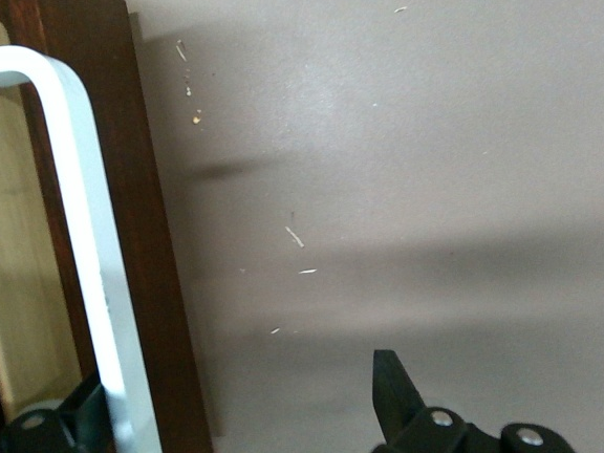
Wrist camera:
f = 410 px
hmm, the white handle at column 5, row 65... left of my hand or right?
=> left
